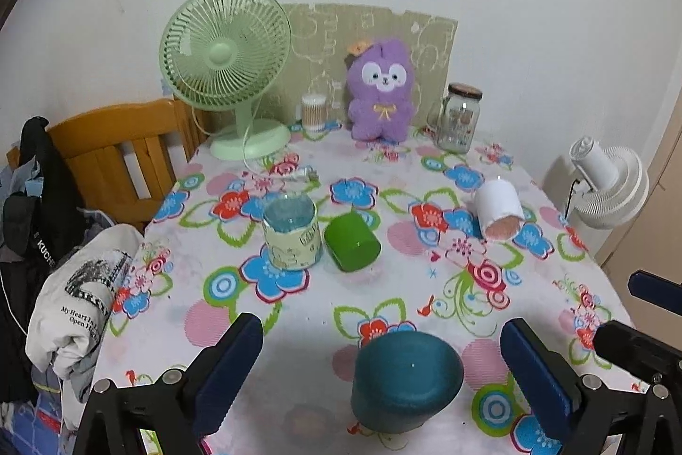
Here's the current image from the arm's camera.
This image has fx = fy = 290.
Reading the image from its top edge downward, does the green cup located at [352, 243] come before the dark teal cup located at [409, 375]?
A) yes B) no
A
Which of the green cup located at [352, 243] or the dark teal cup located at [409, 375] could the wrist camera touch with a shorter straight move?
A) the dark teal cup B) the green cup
A
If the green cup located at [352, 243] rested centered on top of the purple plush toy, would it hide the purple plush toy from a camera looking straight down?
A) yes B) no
B
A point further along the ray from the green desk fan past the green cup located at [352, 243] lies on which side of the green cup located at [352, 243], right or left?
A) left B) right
B
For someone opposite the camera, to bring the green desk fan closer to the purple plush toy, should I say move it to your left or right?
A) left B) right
A
